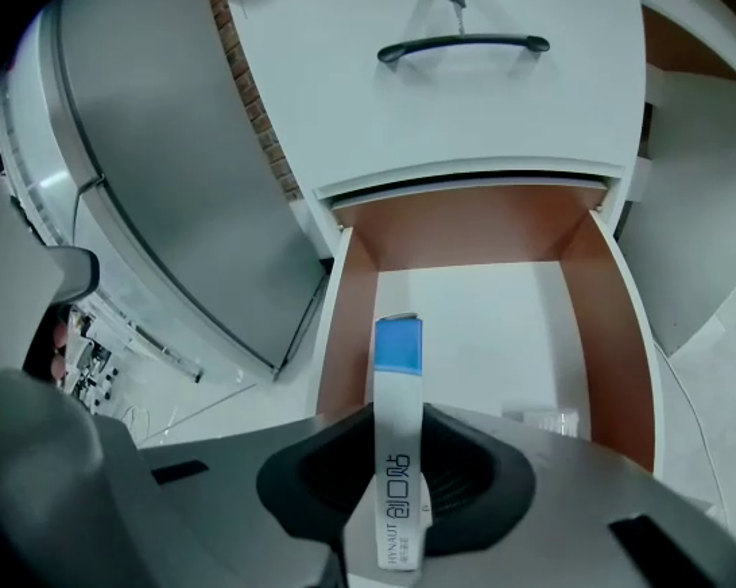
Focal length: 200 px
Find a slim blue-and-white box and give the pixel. (396, 401)
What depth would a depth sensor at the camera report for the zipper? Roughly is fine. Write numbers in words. can't see any zipper
